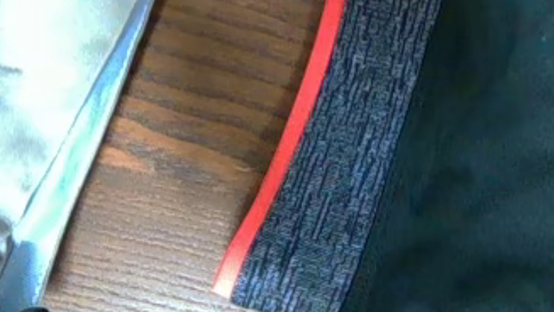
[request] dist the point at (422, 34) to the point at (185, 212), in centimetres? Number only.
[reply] 12.4
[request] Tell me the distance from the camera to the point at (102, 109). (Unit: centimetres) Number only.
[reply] 20.3
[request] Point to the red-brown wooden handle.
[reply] not in frame
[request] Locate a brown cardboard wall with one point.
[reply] not in this picture
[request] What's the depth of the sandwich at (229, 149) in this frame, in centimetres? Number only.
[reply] no sandwich visible
